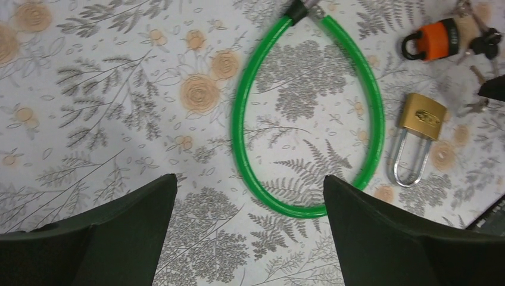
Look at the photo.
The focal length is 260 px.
What depth would a depth sensor at the camera report for the small orange padlock near x=437, y=36 in millimetres? Answer: 310
Measure the gap from the fingertips to the brass padlock near x=421, y=120. Report lengths in millimetres. Answer: 271
Right or left: which way to slide the gripper toward the small orange padlock near x=437, y=36? Answer: right
